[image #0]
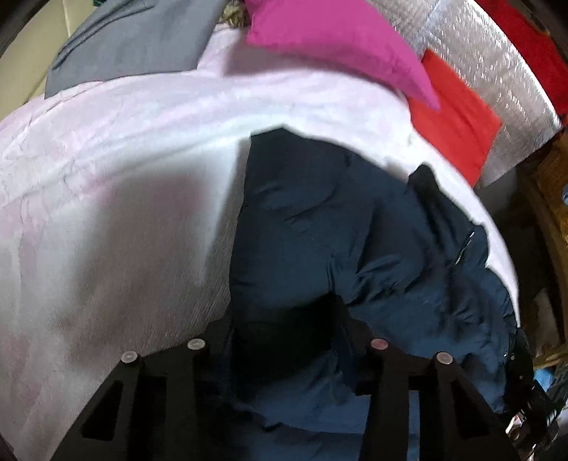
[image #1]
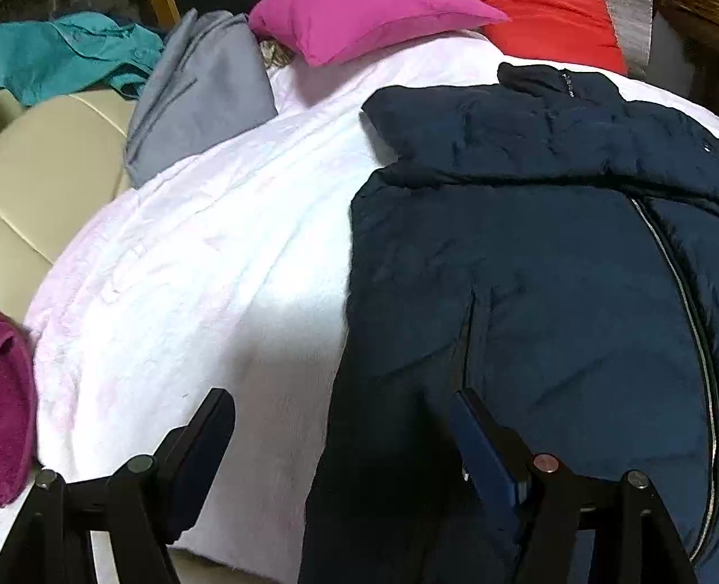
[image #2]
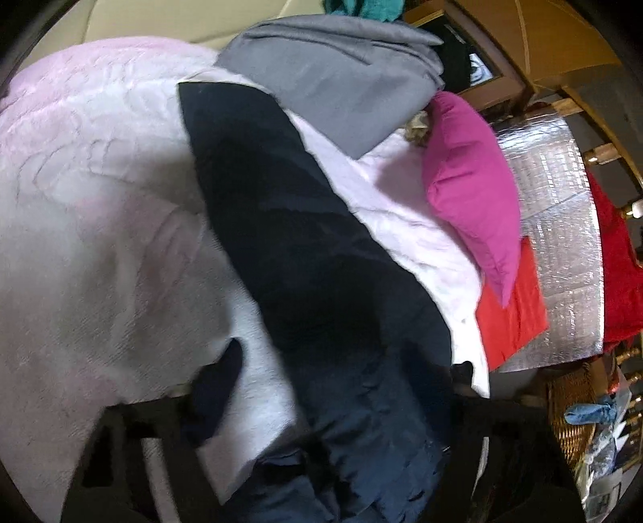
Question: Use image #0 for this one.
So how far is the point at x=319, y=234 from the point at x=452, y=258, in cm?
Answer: About 15 cm

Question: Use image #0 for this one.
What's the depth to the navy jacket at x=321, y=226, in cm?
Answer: About 12 cm

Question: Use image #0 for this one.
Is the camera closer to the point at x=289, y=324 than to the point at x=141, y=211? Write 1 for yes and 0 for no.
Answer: 1

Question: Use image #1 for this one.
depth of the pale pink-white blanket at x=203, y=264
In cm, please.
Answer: About 27 cm

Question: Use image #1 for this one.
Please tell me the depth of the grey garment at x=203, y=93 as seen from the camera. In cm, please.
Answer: About 46 cm

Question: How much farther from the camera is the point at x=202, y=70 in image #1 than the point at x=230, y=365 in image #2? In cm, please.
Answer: 38 cm

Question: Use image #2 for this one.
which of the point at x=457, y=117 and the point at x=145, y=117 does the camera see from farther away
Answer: The point at x=457, y=117

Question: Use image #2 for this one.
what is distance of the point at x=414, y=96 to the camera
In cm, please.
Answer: About 31 cm

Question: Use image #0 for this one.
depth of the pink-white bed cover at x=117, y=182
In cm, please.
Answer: About 13 cm

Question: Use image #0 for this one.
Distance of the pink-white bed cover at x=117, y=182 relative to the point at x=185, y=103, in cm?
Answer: About 12 cm

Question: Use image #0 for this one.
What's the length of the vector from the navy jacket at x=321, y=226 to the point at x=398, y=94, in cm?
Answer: About 39 cm

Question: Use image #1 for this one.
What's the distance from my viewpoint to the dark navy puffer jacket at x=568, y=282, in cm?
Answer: About 17 cm

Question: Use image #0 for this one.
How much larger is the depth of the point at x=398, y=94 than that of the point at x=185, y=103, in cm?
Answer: About 15 cm

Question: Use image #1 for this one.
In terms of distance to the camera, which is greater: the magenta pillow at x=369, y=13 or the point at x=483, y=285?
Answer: The magenta pillow at x=369, y=13

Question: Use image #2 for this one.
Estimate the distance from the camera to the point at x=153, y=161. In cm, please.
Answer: About 13 cm

